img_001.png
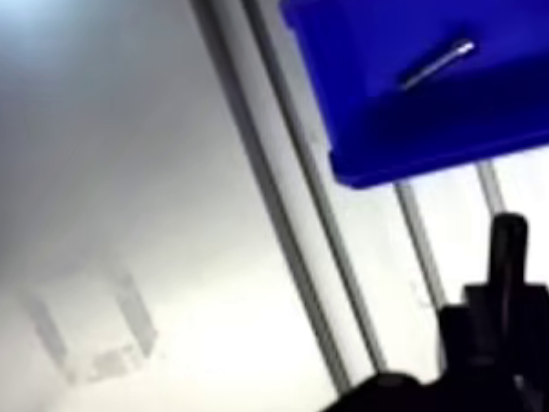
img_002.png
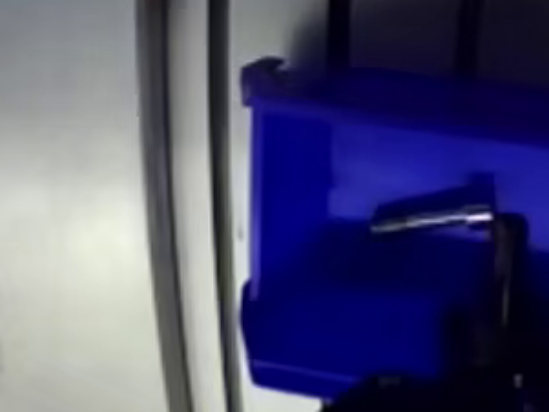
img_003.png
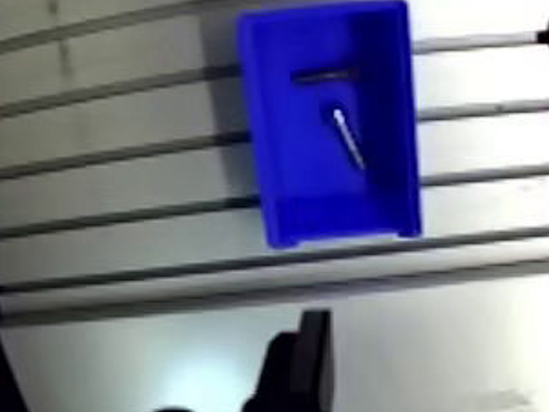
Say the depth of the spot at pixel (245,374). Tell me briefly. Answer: 56.5 cm.
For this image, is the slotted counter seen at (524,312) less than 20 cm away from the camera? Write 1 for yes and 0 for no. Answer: 0
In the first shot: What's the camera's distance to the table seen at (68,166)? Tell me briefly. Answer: Looks like 45.1 cm.
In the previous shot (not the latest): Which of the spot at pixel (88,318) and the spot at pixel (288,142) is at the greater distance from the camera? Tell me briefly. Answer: That would be the spot at pixel (88,318).
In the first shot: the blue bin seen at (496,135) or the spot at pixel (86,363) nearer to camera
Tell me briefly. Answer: Going with the blue bin seen at (496,135).
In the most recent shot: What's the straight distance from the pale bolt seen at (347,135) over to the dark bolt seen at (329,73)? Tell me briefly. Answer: Looks like 4.6 cm.
